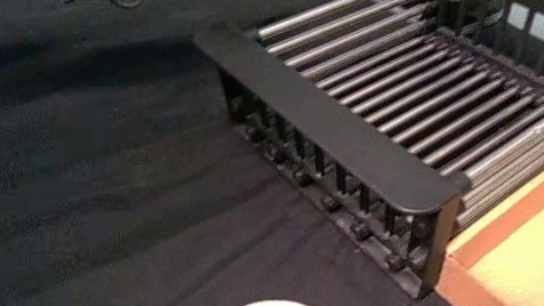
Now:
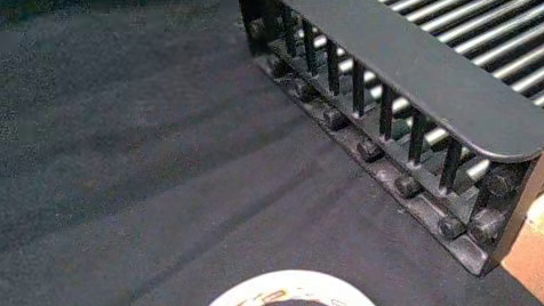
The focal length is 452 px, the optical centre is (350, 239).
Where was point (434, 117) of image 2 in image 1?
[367, 183]
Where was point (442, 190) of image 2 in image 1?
[387, 233]
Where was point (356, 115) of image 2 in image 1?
[318, 175]
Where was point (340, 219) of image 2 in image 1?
[307, 259]
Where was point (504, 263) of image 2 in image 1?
[437, 288]
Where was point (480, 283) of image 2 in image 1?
[419, 305]
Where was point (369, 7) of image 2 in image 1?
[322, 100]
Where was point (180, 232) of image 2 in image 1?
[177, 274]
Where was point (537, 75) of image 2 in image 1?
[464, 138]
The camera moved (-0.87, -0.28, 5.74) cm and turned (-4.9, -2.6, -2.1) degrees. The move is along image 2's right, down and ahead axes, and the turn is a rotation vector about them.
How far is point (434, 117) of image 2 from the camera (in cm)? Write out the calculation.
Same point in image 1: (367, 183)
Lens distortion: small
Without the rotation = (367, 183) rotated by (4.9, 2.6, 2.1) degrees = (391, 144)
Parallax in x = 391 − 434 = -43 px
Pixels from centre = 391 − 350 = 41 px
Depth = (focal length × move right − pixels from centre × move ahead) / parallax = (452 × (-0.87) − 41 × 5.74) / (-43) = (-393.24 − 235.34) / (-43) = -628.58 / (-43) = 14.6 cm
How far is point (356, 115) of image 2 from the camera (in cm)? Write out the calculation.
Same point in image 1: (318, 175)
Lens distortion: small
Without the rotation = (318, 175) rotated by (4.9, 2.6, 2.1) degrees = (341, 134)
Parallax in y = 134 − 115 = 19 px
Pixels from centre = 134 − 239 = -105 px
Depth = (focal length × move down − pixels from centre × move ahead) / parallax = (452 × (-0.28) − (-105) × 5.74) / 19 = (-126.56 − (-602.7)) / 19 = 476.14 / 19 = 25.1 cm
